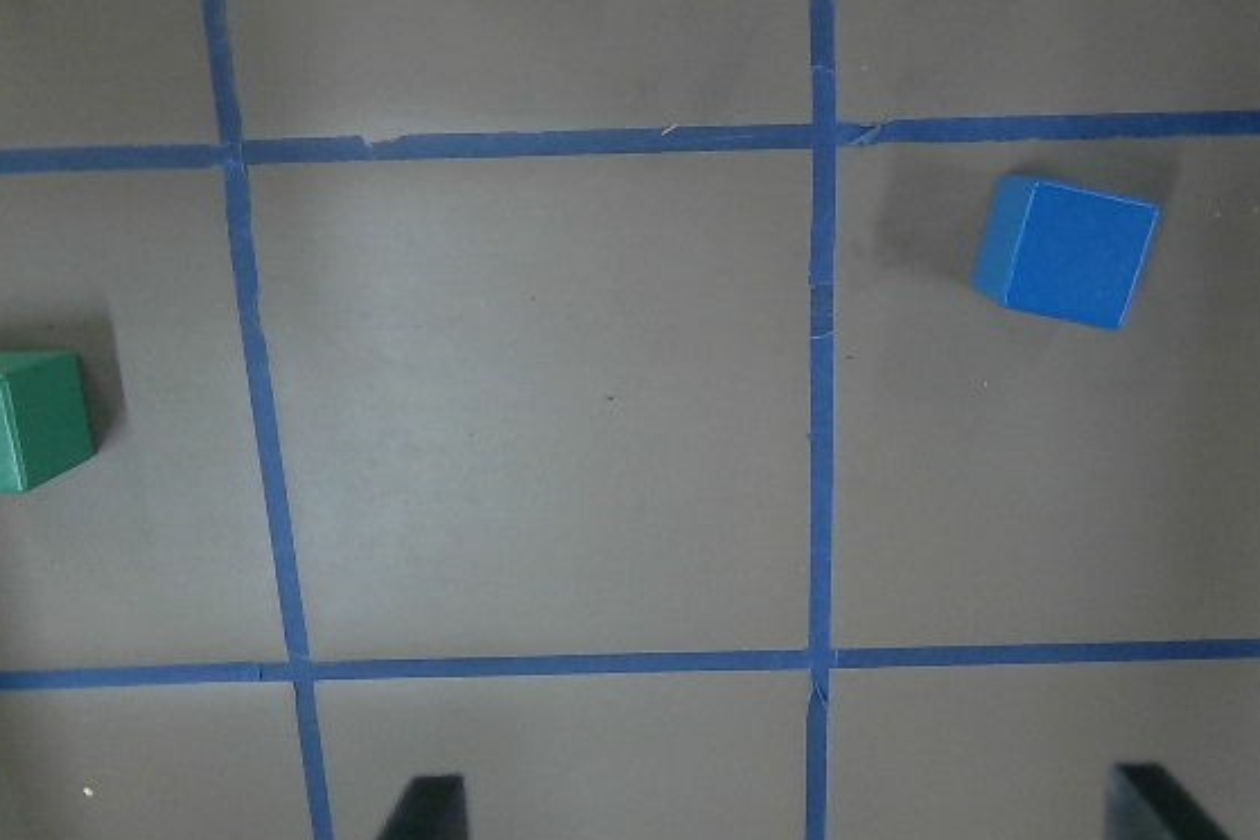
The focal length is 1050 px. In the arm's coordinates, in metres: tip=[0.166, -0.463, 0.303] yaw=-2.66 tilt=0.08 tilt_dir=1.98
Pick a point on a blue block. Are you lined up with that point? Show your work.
Blue block: at (1066, 247)
Going straight down, the gripper lands at: (734, 410)
Offset right in the image ≈ 0.126 m
Offset up in the image ≈ 0.070 m
Image right, in the arm's axes = (cos(yaw), sin(yaw)) = (cos(-2.66), sin(-2.66)) = (-0.886, -0.463)
Image up, in the arm's axes = (-sin(yaw), cos(yaw)) = (0.463, -0.886)
Move = offset right * image right + offset up * image up = 0.126 * (-0.886, -0.463) + 0.070 * (0.463, -0.886) = (-0.079, -0.120) m
Goal = tip + move = (0.166, -0.463) + (-0.079, -0.120) = (0.087, -0.583) m
Length of the move = sqrt((-0.079)^2 + (-0.120)^2) = 0.144 m
Lined up (within 0.02 m)? 0.144 >= 0.02, so no
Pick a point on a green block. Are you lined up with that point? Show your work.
Green block: at (32, 427)
Going straight down, the gripper lands at: (734, 410)
Offset right in the image ≈ -0.287 m
Offset up in the image ≈ 0.008 m
Image right, in the arm's axes = (cos(yaw), sin(yaw)) = (cos(-2.66), sin(-2.66)) = (-0.886, -0.463)
Image up, in the arm's axes = (-sin(yaw), cos(yaw)) = (0.463, -0.886)
Move = offset right * image right + offset up * image up = -0.287 * (-0.886, -0.463) + 0.008 * (0.463, -0.886) = (0.258, 0.126) m
Goal = tip + move = (0.166, -0.463) + (0.258, 0.126) = (0.424, -0.337) m
Length of the move = sqrt(0.258^2 + 0.126^2) = 0.287 m
Lined up (within 0.02 m)? 0.287 >= 0.02, so no
